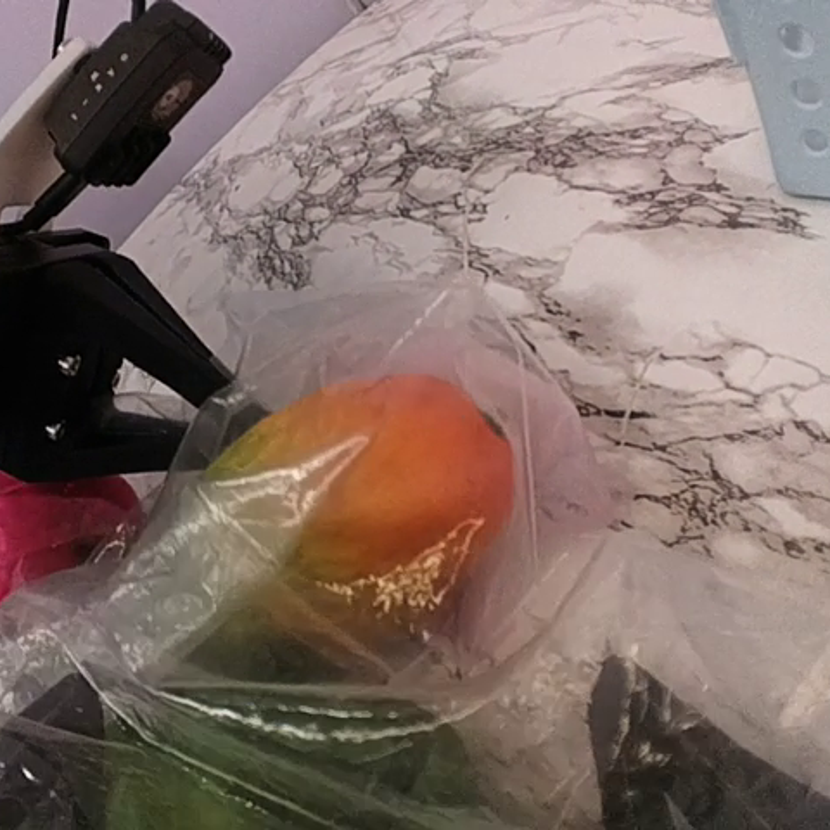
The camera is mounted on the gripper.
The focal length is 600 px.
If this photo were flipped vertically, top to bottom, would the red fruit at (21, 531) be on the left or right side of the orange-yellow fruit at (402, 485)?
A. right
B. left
B. left
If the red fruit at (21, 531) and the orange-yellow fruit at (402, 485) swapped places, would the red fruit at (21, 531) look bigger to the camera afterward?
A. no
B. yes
B. yes
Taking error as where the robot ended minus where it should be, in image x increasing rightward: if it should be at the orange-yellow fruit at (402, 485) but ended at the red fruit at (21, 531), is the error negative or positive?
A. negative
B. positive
A. negative
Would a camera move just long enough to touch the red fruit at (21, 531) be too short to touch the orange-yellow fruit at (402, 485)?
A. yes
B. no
B. no
